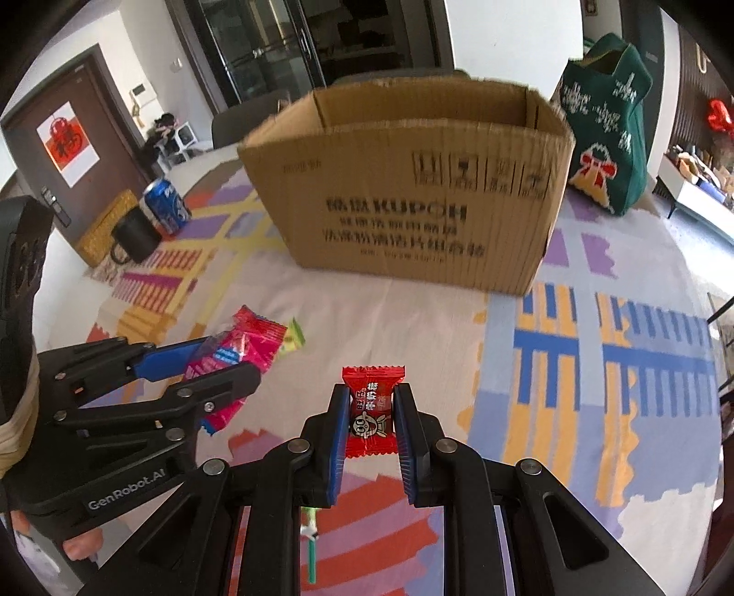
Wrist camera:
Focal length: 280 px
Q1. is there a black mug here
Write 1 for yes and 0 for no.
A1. 1

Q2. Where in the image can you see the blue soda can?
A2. column 165, row 206

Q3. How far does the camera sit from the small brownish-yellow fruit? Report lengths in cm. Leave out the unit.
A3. small brownish-yellow fruit not visible

